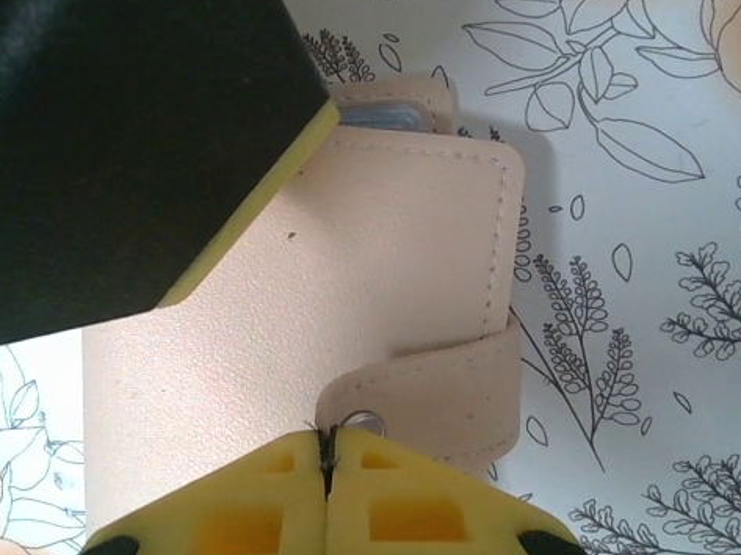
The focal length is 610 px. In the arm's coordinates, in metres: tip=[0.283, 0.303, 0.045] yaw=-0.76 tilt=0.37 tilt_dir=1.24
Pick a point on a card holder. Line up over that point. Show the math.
Card holder: at (356, 300)
Going straight down, the gripper lands at: (332, 440)
Offset right in the picture: about 0.003 m
Offset up in the picture: about 0.021 m
Picture right, in the arm's axes = (cos(yaw), sin(yaw)) = (cos(-0.76), sin(-0.76)) = (0.725, -0.689)
Picture up, in the arm's axes = (-sin(yaw), cos(yaw)) = (0.689, 0.725)
Move = offset right * picture right + offset up * picture up = 0.003 * (0.725, -0.689) + 0.021 * (0.689, 0.725) = (0.017, 0.013) m
Goal = tip + move = (0.283, 0.303) + (0.017, 0.013) = (0.300, 0.316) m
Distance to move = sqrt(0.017^2 + 0.013^2) = 0.021 m
Lined up before moving (within 0.02 m)? 0.021 >= 0.02, so no
